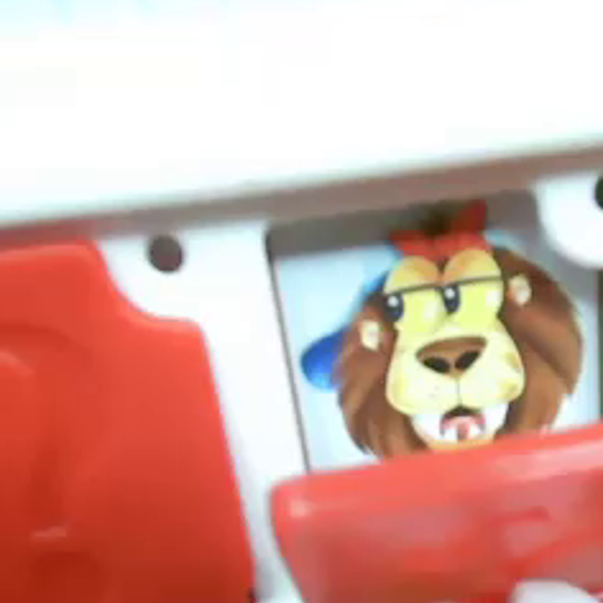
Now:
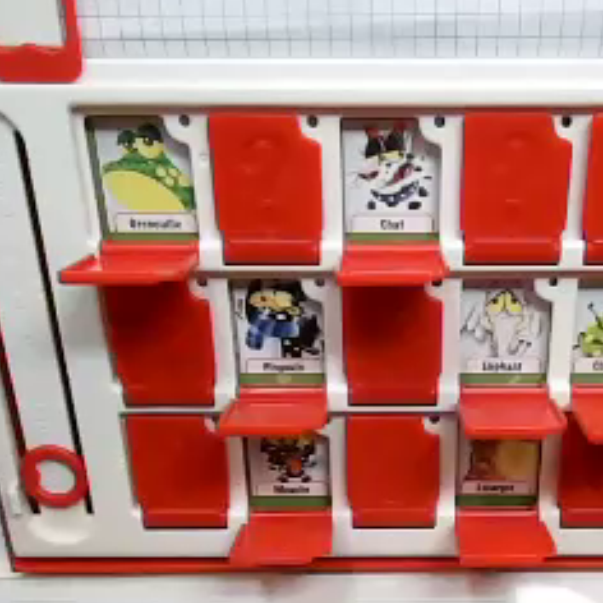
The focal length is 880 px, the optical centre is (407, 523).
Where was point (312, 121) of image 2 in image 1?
out of view
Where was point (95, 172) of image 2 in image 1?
out of view
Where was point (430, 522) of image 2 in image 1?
out of view
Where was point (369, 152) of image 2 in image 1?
out of view
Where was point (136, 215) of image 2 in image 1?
out of view
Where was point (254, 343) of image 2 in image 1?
out of view
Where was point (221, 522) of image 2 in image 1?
out of view
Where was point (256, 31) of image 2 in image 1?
out of view
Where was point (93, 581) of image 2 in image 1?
out of view
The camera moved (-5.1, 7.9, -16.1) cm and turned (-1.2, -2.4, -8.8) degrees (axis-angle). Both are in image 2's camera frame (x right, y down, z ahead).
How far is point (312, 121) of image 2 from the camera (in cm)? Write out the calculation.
In image 1: out of view, so can't triangulate
Estimated depth ≈ 22.3 cm
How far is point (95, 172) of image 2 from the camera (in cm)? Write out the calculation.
In image 1: out of view, so can't triangulate
Estimated depth ≈ 22.8 cm
